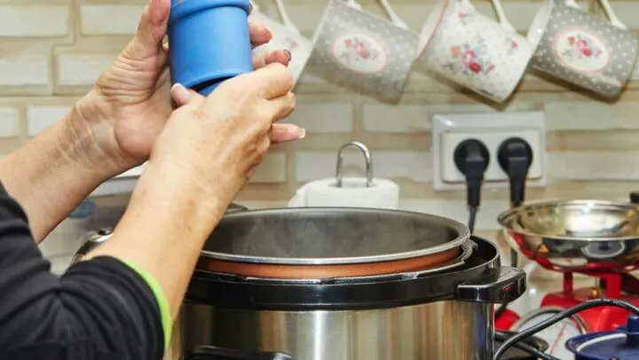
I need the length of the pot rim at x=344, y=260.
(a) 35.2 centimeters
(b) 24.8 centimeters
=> (b) 24.8 centimeters
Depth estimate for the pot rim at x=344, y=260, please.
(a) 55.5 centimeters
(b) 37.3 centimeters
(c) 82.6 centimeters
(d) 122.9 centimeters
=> (d) 122.9 centimeters
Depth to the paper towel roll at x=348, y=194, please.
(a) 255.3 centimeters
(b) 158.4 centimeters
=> (b) 158.4 centimeters
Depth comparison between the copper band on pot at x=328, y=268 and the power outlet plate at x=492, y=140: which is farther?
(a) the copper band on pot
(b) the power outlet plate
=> (b) the power outlet plate
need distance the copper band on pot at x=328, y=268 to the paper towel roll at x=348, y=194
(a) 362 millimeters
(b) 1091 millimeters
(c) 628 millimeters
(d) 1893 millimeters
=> (a) 362 millimeters
